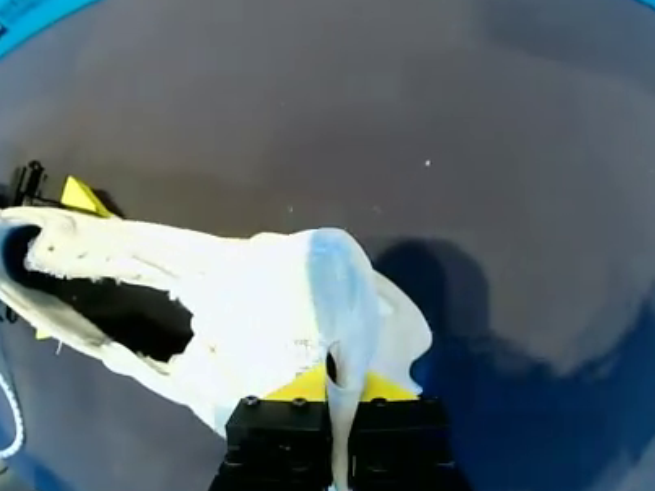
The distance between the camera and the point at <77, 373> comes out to nine inches.
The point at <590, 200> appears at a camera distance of seven inches.
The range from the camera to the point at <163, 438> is eight inches.
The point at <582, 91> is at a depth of seven inches.
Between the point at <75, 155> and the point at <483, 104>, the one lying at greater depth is the point at <75, 155>.
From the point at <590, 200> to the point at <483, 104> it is four inches.
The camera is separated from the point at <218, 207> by nine inches.
